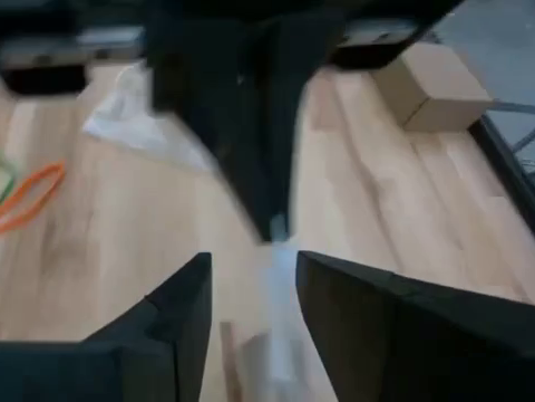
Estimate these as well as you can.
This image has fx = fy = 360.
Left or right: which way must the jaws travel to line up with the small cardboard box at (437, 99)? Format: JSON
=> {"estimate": "right"}
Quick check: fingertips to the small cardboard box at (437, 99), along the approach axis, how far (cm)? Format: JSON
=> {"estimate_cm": 33.0}
